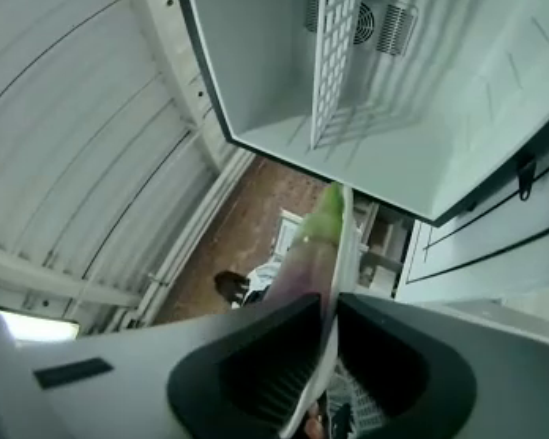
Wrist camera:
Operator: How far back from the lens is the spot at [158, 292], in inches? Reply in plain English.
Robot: The range from the camera to the spot at [158, 292] is 108.9in.
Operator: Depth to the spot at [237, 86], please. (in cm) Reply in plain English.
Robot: Relative to the camera, the spot at [237, 86] sits at a depth of 37.7cm.
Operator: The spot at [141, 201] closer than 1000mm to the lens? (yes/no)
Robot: no
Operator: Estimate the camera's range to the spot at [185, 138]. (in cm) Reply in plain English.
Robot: The distance between the lens and the spot at [185, 138] is 263.2cm.
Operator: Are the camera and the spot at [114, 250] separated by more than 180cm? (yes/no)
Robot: yes
